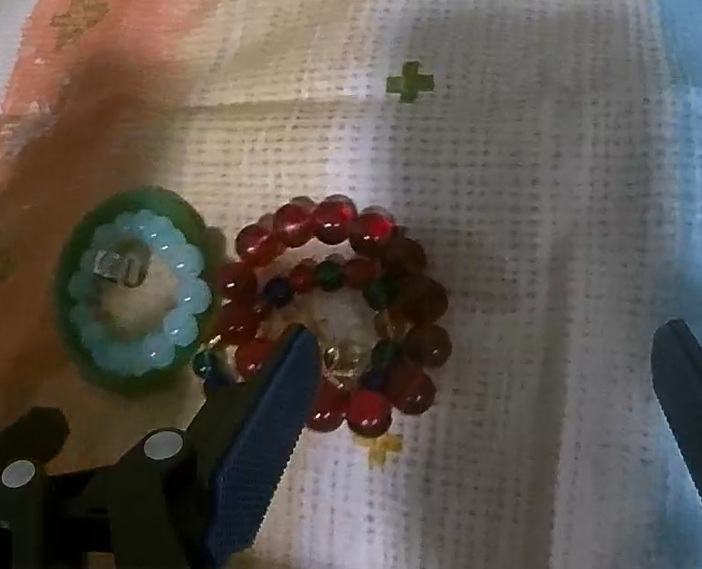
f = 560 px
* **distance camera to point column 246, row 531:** 85 mm.
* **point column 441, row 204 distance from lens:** 162 mm.
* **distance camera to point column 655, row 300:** 135 mm.
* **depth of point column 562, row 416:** 139 mm.
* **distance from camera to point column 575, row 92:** 153 mm.
